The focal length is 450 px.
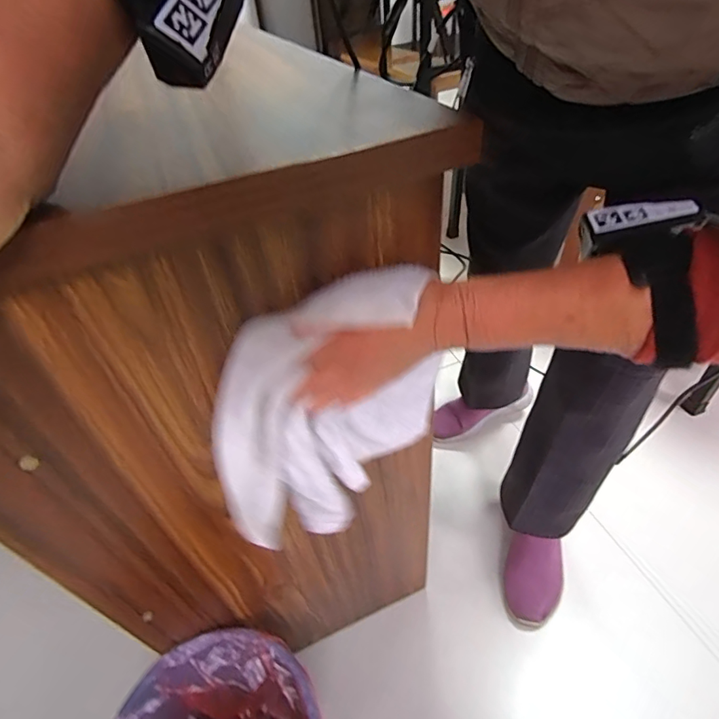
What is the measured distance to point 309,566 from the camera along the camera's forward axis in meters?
0.57

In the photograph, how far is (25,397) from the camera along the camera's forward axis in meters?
0.27

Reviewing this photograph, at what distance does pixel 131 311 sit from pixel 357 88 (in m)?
0.30

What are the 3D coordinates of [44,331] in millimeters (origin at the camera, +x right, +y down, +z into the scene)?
(-176, -16, 252)

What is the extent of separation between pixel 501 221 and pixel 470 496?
1.921ft

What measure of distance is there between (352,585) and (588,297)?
56.6cm

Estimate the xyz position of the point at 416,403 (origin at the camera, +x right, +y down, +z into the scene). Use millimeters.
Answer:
(54, 41, 424)

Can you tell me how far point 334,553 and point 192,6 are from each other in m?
0.55

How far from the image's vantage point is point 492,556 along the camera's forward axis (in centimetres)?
84.4

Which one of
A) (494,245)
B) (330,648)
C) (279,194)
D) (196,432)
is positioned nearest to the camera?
(279,194)

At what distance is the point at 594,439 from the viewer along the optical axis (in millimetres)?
546

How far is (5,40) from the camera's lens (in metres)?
0.18

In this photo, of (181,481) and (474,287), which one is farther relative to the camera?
(181,481)

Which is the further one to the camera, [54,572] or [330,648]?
[330,648]

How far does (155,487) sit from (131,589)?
6.19 inches

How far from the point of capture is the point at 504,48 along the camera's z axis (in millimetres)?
304

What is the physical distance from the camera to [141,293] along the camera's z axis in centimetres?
26.3

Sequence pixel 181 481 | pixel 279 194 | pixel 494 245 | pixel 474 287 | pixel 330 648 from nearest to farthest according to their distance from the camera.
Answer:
pixel 279 194 < pixel 474 287 < pixel 181 481 < pixel 494 245 < pixel 330 648

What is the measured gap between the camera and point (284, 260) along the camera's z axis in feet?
0.94

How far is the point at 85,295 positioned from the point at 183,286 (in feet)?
0.17

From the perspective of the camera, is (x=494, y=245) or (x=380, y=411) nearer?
(x=380, y=411)

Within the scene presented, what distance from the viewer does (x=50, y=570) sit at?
37.6 cm

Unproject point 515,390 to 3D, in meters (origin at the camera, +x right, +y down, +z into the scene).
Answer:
(0.333, 0.067, 0.963)
